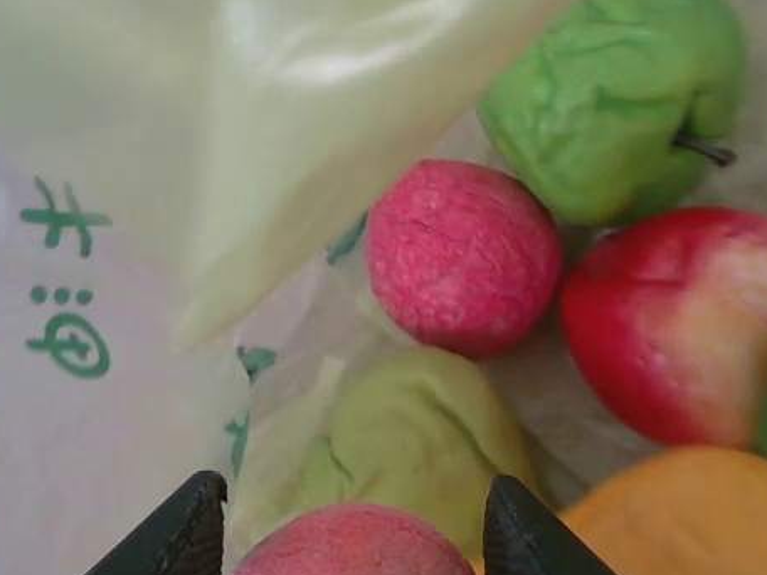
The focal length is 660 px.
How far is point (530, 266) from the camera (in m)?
0.184
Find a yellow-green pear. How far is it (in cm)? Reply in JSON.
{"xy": [389, 424], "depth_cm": 16.7}
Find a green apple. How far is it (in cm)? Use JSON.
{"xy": [614, 89], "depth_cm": 15.8}
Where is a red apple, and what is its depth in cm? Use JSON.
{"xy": [692, 321], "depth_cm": 14.4}
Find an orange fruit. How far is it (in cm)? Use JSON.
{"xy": [708, 557], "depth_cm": 11.6}
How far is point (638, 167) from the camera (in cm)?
16.8
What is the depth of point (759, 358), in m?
0.138
